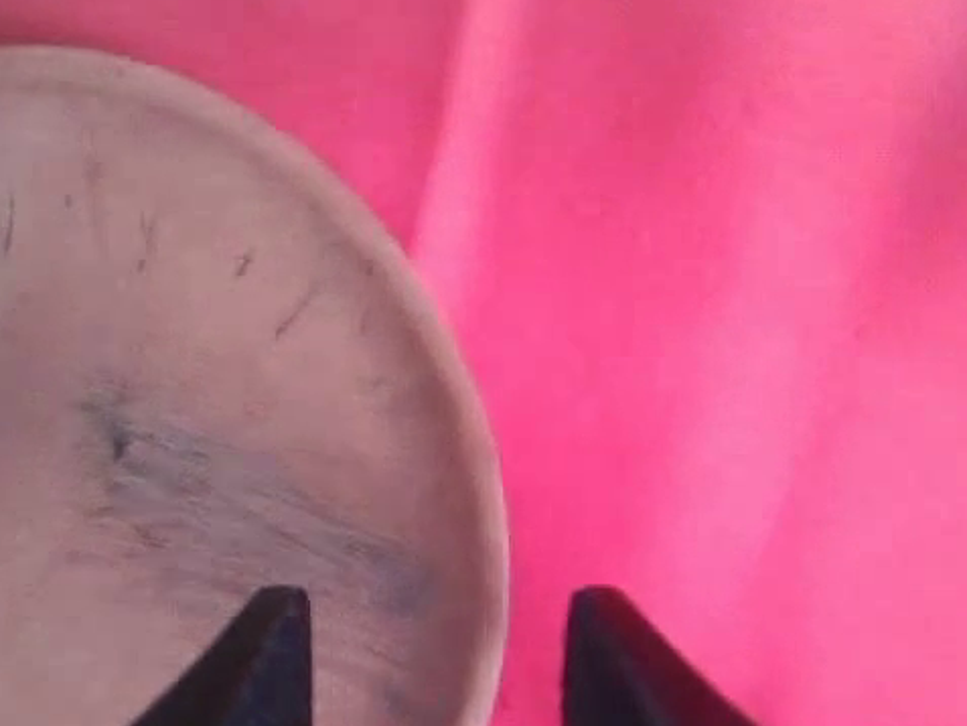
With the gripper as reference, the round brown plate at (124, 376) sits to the left.
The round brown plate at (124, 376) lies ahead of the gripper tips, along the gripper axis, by 2 inches.
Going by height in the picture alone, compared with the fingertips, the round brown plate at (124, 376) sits higher.
